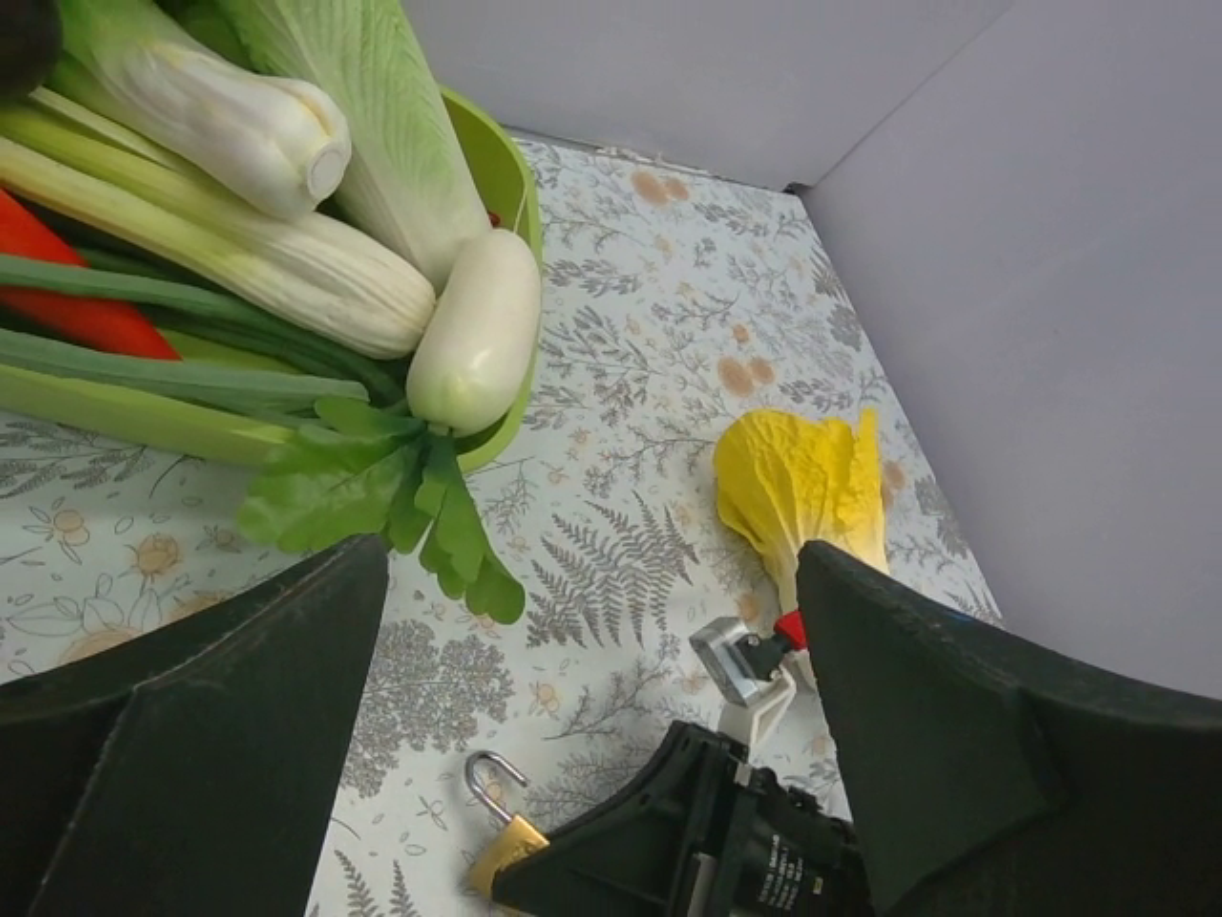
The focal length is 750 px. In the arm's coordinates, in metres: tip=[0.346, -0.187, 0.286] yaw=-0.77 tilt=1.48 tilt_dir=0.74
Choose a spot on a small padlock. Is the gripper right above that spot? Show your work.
Small padlock: pixel (520, 839)
Where the gripper would land: (266, 772)
Error right in the picture ≈ 0.117 m
Error up in the picture ≈ -0.020 m
Picture right, in the arm's axes = (cos(yaw), sin(yaw)) = (cos(-0.77), sin(-0.77)) = (0.718, -0.696)
Picture up, in the arm's axes = (-sin(yaw), cos(yaw)) = (0.696, 0.718)
Move = error right × picture right + error up × picture up = 0.117 × (0.718, -0.696) + (-0.020) × (0.696, 0.718) = (0.070, -0.096) m
New position = tip + move = (0.346, -0.187) + (0.070, -0.096) = (0.416, -0.283) m
Distance to move = √(0.070² + (-0.096)²) = 0.119 m
Lined up (within 0.02 m)? 0.119 ≥ 0.02, so no
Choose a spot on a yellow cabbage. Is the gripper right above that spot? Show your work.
Yellow cabbage: pixel (799, 482)
Where the gripper would land: (266, 772)
Error right in the picture ≈ 0.283 m
Error up in the picture ≈ 0.207 m
Picture right, in the arm's axes = (cos(yaw), sin(yaw)) = (cos(-0.77), sin(-0.77)) = (0.718, -0.696)
Picture up, in the arm's axes = (-sin(yaw), cos(yaw)) = (0.696, 0.718)
Move = error right × picture right + error up × picture up = 0.283 × (0.718, -0.696) + 0.207 × (0.696, 0.718) = (0.347, -0.048) m
New position = tip + move = (0.346, -0.187) + (0.347, -0.048) = (0.693, -0.235) m
Distance to move = √(0.347² + (-0.048)²) = 0.350 m
Lined up (within 0.02 m)? 0.350 ≥ 0.02, so no
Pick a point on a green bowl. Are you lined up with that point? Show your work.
Green bowl: pixel (117, 411)
Where the gripper would land: (266, 772)
Error right in the picture ≈ -0.104 m
Error up in the picture ≈ 0.115 m
Picture right, in the arm's axes = (cos(yaw), sin(yaw)) = (cos(-0.77), sin(-0.77)) = (0.718, -0.696)
Picture up, in the arm's axes = (-sin(yaw), cos(yaw)) = (0.696, 0.718)
Move = error right × picture right + error up × picture up = -0.104 × (0.718, -0.696) + 0.115 × (0.696, 0.718) = (0.005, 0.155) m
New position = tip + move = (0.346, -0.187) + (0.005, 0.155) = (0.351, -0.032) m
Distance to move = √(0.005² + 0.155²) = 0.155 m
Lined up (within 0.02 m)? 0.155 ≥ 0.02, so no
